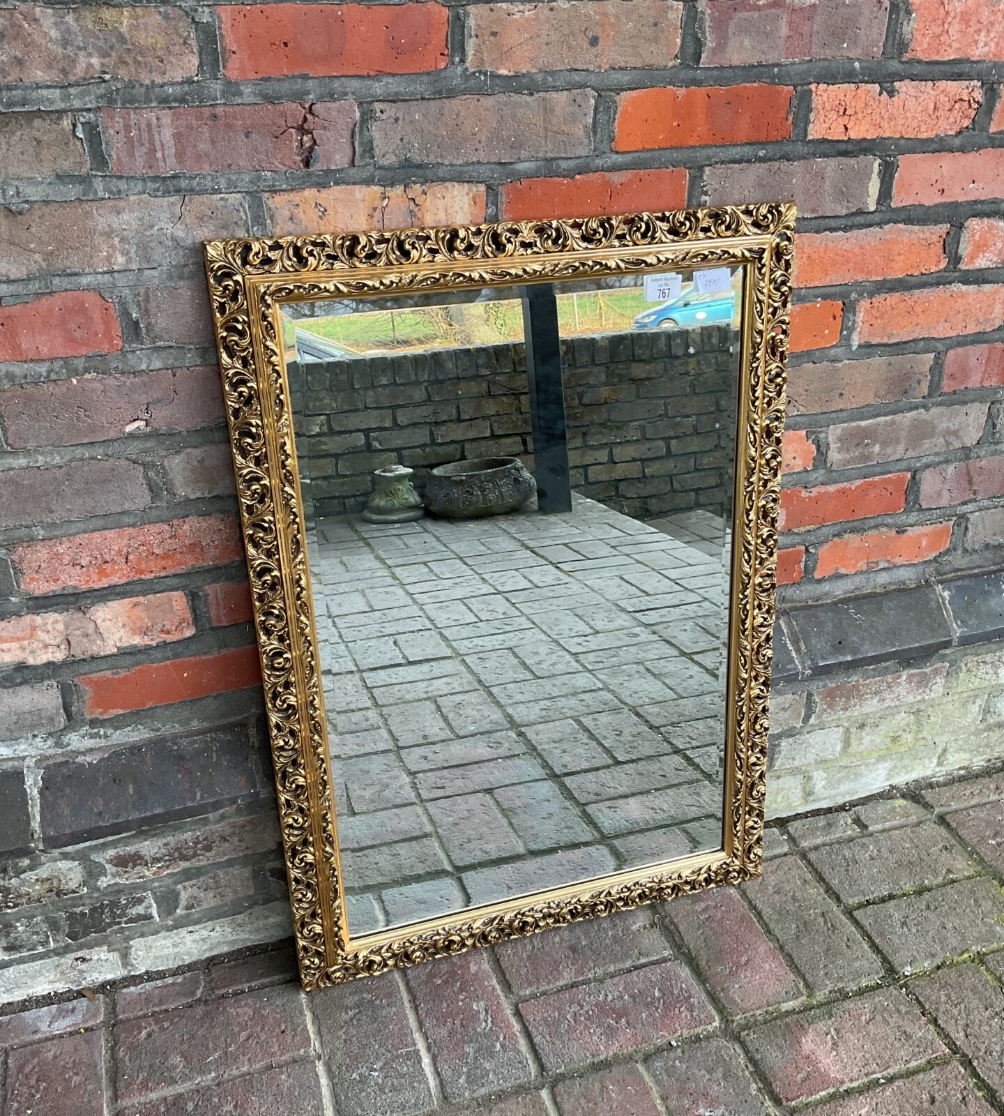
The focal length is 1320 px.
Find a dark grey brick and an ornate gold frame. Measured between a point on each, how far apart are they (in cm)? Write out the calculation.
Dark grey brick: at (144, 784), depth ≈ 128.5 cm
Ornate gold frame: at (284, 537), depth ≈ 121.3 cm
Gap in the image plane ≈ 28.0 cm
Depth gap = 128.5 - 121.3 = 7.2 cm
Total distance = √(gap in the image plane² + depth gap²) = √(28.0² + 7.2²) = 28.9 cm
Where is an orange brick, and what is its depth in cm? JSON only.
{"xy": [126, 554], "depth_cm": 122.6}
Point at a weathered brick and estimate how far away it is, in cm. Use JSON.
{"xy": [231, 139], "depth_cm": 112.3}
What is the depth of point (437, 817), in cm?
137.8
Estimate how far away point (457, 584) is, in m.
1.31
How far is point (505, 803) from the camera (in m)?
1.41
